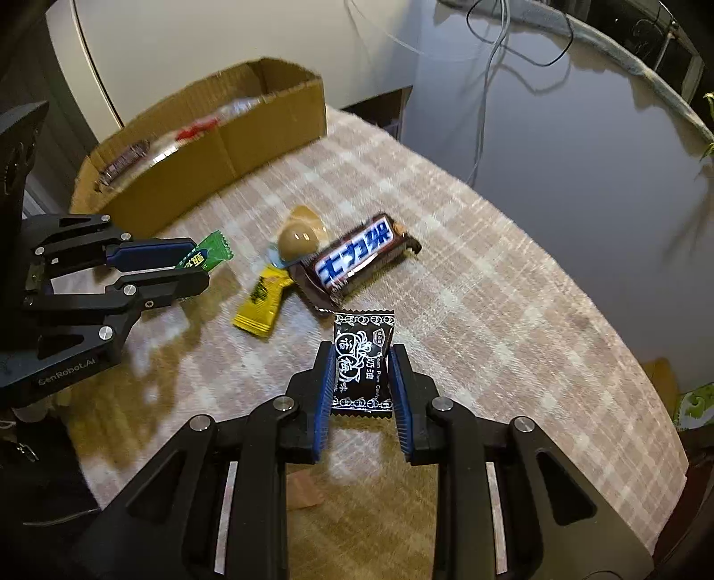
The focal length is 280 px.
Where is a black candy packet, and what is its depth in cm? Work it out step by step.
Pixel: (363, 335)
Opposite edges: (361, 416), (364, 311)
Size in pixels = √((364 - 361)² + (416 - 311)²) = 105 px
Actual size ≈ 4.9 cm
Depth = focal length × actual size / size in pixels = 280 × 4.9 / 105 = 13.1 cm
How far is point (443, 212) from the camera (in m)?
0.199
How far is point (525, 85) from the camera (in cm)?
35.8
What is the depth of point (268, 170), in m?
0.223
